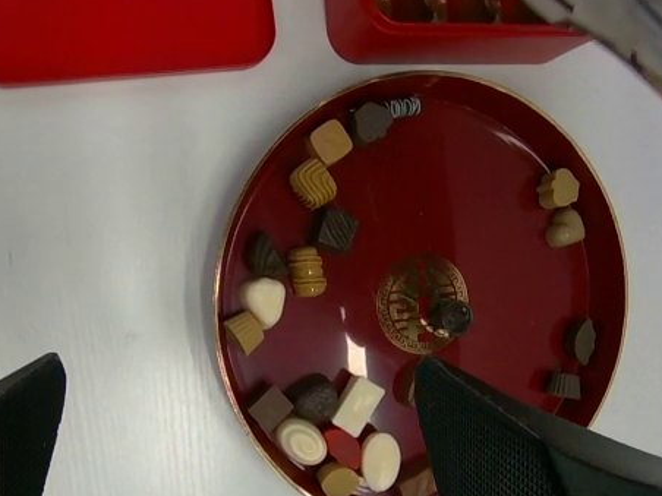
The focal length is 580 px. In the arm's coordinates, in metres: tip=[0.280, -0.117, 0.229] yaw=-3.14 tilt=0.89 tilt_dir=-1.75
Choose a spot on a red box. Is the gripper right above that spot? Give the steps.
Red box: at (441, 41)
Where the gripper would land: (164, 327)
Offset right in the image ≈ 0.162 m
Offset up in the image ≈ 0.176 m
Image right, in the arm's axes = (cos(yaw), sin(yaw)) = (cos(-3.14), sin(-3.14)) = (-1.000, -0.002)
Image up, in the arm's axes = (-sin(yaw), cos(yaw)) = (0.002, -1.000)
Move = offset right × image right + offset up × image up = 0.162 × (-1.000, -0.002) + 0.176 × (0.002, -1.000) = (-0.162, -0.176) m
Target = tip + move = (0.280, -0.117) + (-0.162, -0.176) = (0.118, -0.293) m
Length of the move = √((-0.162)² + (-0.176)²) = 0.239 m
Lined up (within 0.02 m)? 0.239 ≥ 0.02, so no
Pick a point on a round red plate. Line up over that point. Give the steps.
Round red plate: at (470, 166)
Where the gripper would land: (164, 327)
Offset right in the image ≈ 0.210 m
Offset up in the image ≈ 0.112 m
Image right, in the arm's axes = (cos(yaw), sin(yaw)) = (cos(-3.14), sin(-3.14)) = (-1.000, -0.002)
Image up, in the arm's axes = (-sin(yaw), cos(yaw)) = (0.002, -1.000)
Move = offset right × image right + offset up × image up = 0.210 × (-1.000, -0.002) + 0.112 × (0.002, -1.000) = (-0.210, -0.112) m
Target = tip + move = (0.280, -0.117) + (-0.210, -0.112) = (0.070, -0.229) m
Length of the move = √((-0.210)² + (-0.112)²) = 0.238 m
Lined up before moving (within 0.02 m)? 0.238 ≥ 0.02, so no
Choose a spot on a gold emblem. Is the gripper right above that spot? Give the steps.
Gold emblem: at (419, 302)
Where the gripper would land: (164, 327)
Offset right in the image ≈ 0.173 m
Offset up in the image ≈ 0.017 m
Image right, in the arm's axes = (cos(yaw), sin(yaw)) = (cos(-3.14), sin(-3.14)) = (-1.000, -0.002)
Image up, in the arm's axes = (-sin(yaw), cos(yaw)) = (0.002, -1.000)
Move = offset right × image right + offset up × image up = 0.173 × (-1.000, -0.002) + 0.017 × (0.002, -1.000) = (-0.173, -0.017) m
Target = tip + move = (0.280, -0.117) + (-0.173, -0.017) = (0.107, -0.134) m
Length of the move = √((-0.173)² + (-0.017)²) = 0.174 m
Lined up (within 0.02 m)? 0.174 ≥ 0.02, so no
